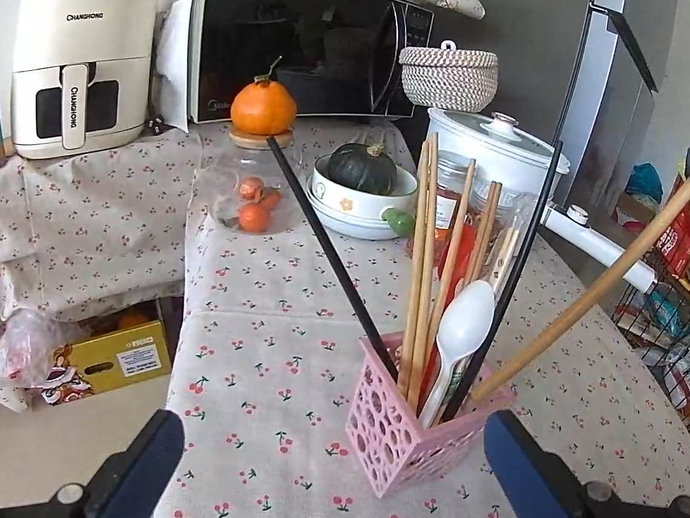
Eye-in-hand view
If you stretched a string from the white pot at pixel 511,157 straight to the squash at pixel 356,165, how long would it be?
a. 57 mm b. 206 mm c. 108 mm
b.

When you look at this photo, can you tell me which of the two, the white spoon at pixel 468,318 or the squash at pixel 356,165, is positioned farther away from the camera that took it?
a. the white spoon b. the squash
b.

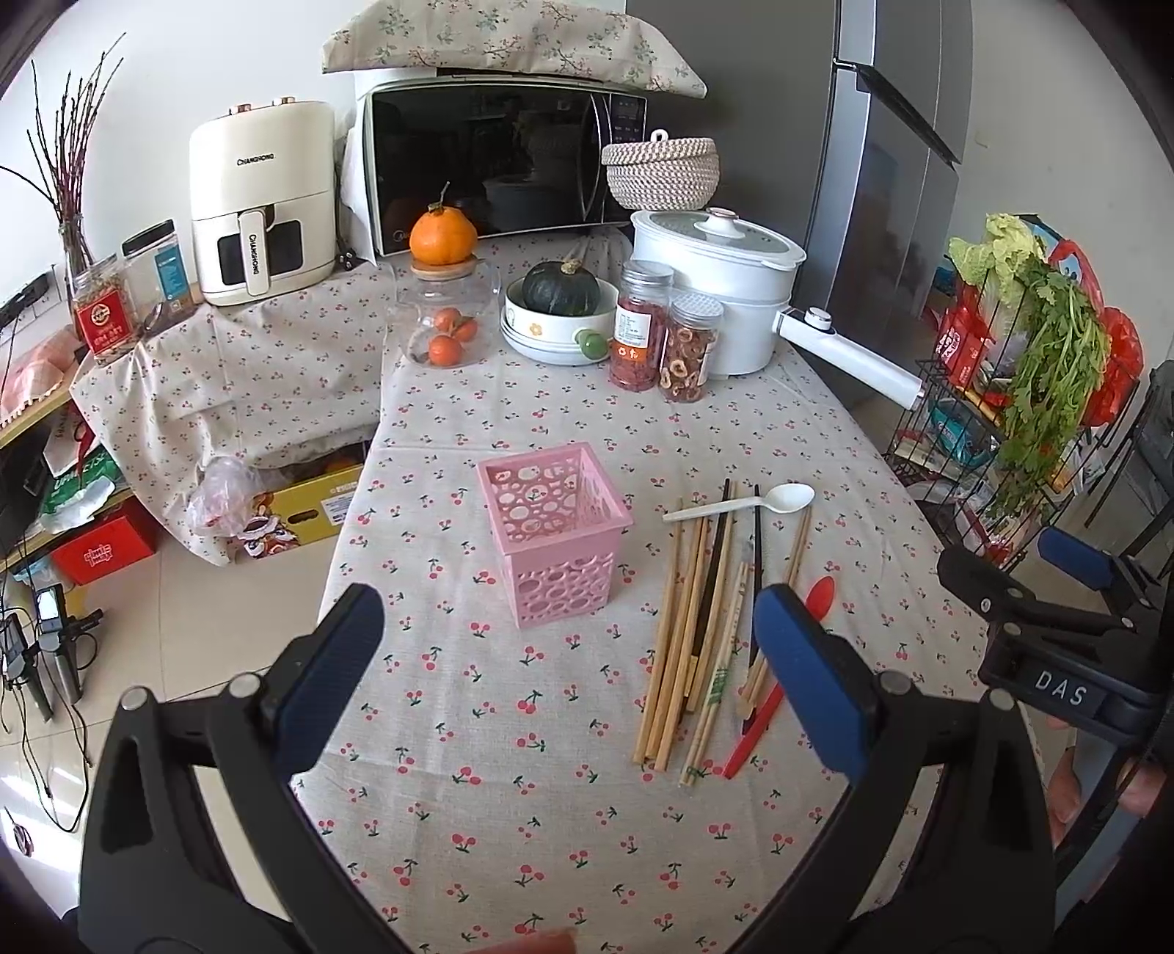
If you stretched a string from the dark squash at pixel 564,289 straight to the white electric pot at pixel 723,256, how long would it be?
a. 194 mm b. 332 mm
a.

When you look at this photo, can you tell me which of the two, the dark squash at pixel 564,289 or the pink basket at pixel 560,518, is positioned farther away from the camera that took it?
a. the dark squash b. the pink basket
a.

